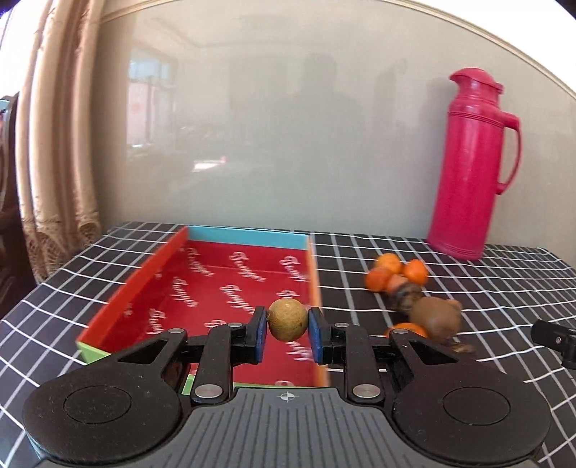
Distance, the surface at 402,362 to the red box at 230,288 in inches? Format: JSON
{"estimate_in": 10.4}
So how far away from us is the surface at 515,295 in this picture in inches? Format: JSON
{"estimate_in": 12.6}
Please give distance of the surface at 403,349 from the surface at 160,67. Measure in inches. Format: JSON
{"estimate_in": 24.9}
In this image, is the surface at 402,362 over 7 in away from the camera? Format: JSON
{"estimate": false}
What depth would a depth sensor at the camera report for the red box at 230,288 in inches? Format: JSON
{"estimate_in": 12.4}
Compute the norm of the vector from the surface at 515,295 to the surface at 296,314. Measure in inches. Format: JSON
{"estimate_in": 16.6}
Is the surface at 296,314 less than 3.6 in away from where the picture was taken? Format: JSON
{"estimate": false}
